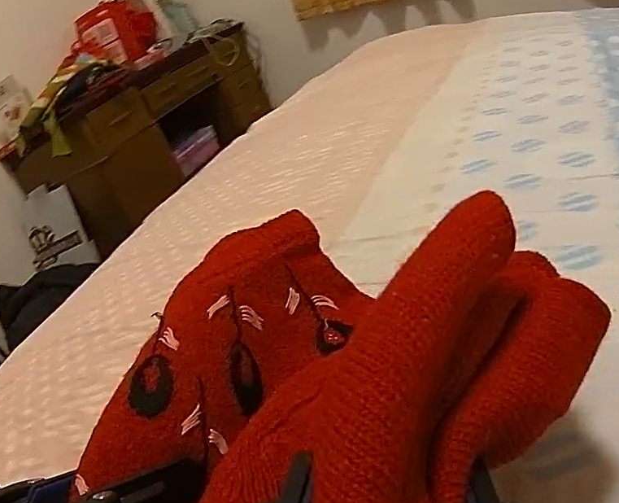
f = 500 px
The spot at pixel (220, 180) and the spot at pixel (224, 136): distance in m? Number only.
1.74
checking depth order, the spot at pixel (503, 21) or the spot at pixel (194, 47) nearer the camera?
spot at pixel (503, 21)
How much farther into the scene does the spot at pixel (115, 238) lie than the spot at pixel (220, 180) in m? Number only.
1.15
